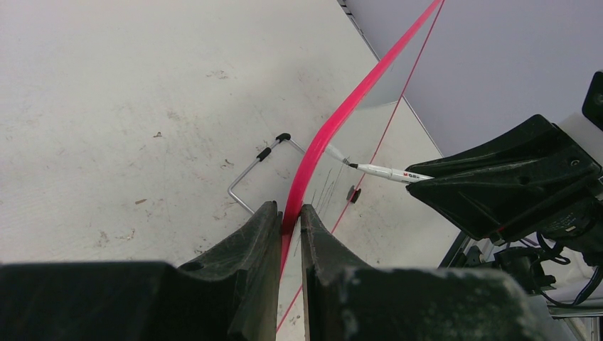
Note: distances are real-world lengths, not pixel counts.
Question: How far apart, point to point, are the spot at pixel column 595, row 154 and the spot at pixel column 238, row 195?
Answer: 36.1 centimeters

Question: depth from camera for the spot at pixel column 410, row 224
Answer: 61.3 centimeters

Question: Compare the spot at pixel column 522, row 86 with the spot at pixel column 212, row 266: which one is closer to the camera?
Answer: the spot at pixel column 212, row 266

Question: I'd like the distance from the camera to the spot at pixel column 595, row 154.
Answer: 22.5 centimeters

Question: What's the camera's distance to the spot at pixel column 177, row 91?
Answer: 43.1 centimeters

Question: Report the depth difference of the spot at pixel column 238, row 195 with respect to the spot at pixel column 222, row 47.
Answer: -10.0 centimeters

